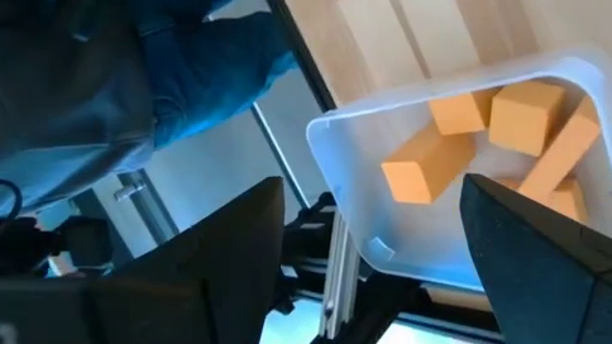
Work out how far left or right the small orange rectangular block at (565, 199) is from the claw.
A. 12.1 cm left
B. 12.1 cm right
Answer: B
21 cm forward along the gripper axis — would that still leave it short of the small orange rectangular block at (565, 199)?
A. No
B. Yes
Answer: A
